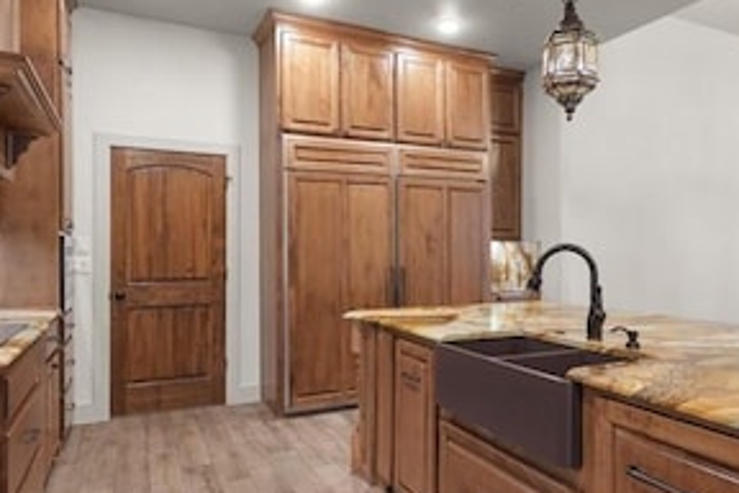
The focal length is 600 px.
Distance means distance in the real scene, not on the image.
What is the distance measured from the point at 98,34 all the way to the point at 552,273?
409 centimetres

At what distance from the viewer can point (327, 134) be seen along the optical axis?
4.49m

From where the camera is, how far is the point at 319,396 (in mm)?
4483

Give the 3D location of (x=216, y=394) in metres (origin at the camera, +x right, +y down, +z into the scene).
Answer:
(-1.13, 1.15, 4.85)

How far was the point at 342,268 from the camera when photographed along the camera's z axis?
4532mm

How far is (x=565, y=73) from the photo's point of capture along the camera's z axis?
304 cm

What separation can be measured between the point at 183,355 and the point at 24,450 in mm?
2438

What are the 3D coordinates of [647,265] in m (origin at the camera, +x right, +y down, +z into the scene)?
(2.77, 0.19, 5.60)

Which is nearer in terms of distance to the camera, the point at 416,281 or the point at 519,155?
the point at 416,281

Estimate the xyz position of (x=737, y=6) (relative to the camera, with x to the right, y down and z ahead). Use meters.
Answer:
(3.55, -2.30, 5.37)

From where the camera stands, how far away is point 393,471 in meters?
2.83

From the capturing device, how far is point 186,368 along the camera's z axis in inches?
188

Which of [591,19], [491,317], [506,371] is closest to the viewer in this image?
[506,371]

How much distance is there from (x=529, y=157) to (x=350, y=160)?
1.94 metres

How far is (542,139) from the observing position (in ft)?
17.6

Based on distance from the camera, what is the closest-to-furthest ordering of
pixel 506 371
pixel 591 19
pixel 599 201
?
pixel 506 371
pixel 591 19
pixel 599 201

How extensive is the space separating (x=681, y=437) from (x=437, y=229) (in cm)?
365

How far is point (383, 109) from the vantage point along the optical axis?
4681 mm

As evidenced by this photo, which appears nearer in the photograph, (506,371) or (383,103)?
(506,371)

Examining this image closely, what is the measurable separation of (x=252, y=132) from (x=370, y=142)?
1.02m

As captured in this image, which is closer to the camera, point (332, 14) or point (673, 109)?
point (332, 14)

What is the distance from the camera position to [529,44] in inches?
193

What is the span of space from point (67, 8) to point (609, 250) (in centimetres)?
462
